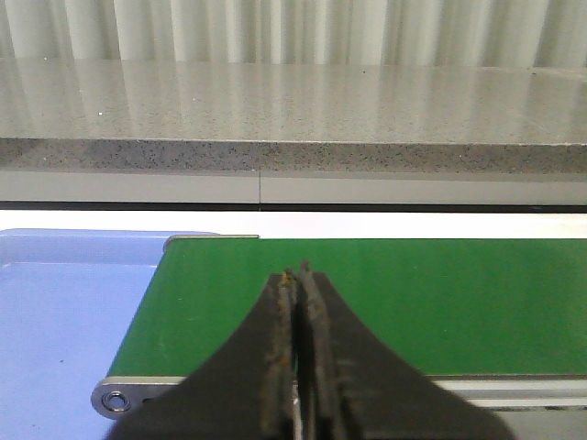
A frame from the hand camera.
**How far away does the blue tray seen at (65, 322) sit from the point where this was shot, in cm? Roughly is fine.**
The blue tray seen at (65, 322) sits about 38 cm away.

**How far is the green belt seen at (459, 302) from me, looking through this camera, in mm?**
Around 310 mm.

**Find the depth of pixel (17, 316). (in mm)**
It's roughly 389 mm from the lens.

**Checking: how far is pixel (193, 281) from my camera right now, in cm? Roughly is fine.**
33 cm.

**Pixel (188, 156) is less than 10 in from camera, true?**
no

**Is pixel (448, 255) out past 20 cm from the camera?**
yes

